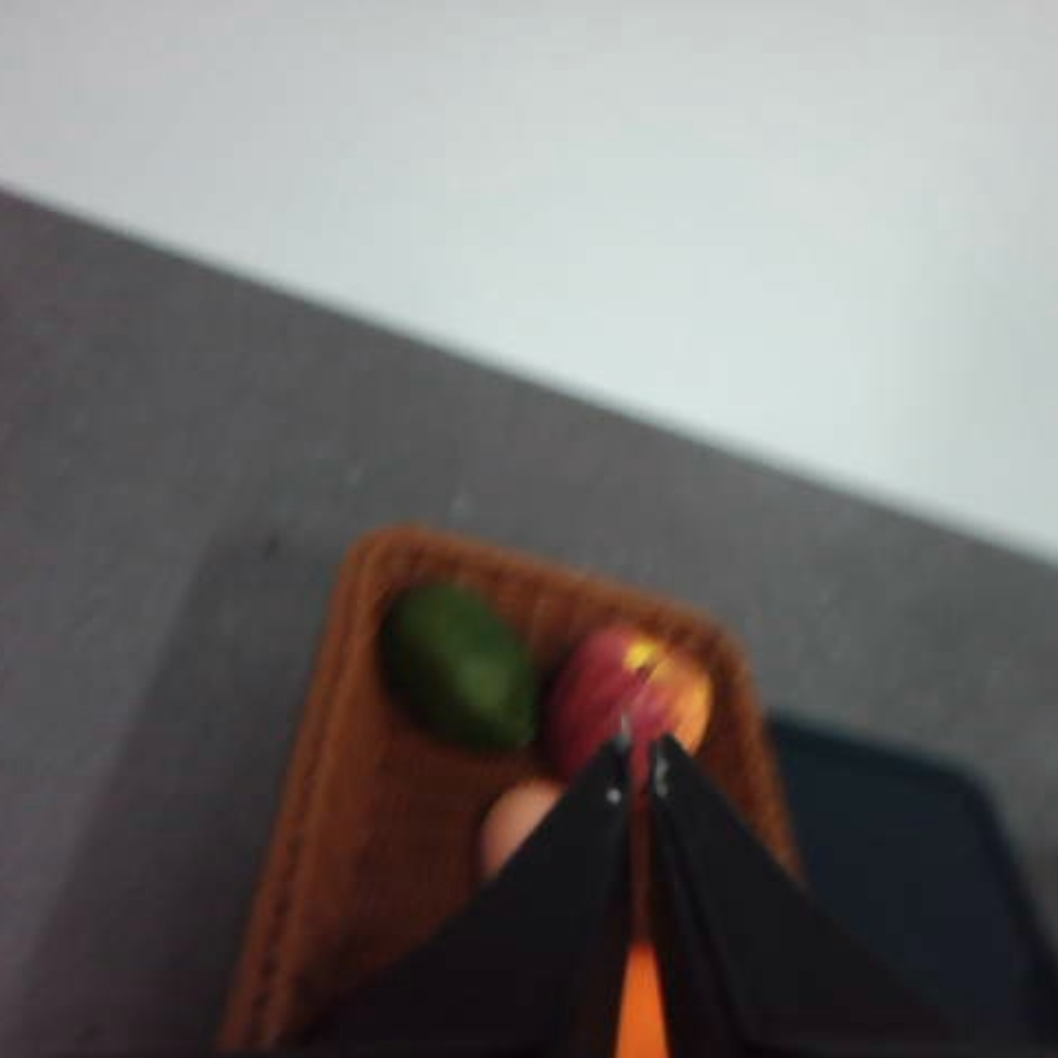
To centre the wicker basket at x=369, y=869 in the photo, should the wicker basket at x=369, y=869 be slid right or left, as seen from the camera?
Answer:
right
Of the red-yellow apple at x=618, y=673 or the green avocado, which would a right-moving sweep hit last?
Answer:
the red-yellow apple
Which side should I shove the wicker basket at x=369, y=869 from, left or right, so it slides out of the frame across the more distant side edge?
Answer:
left
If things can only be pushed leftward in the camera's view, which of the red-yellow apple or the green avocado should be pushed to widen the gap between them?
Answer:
the green avocado
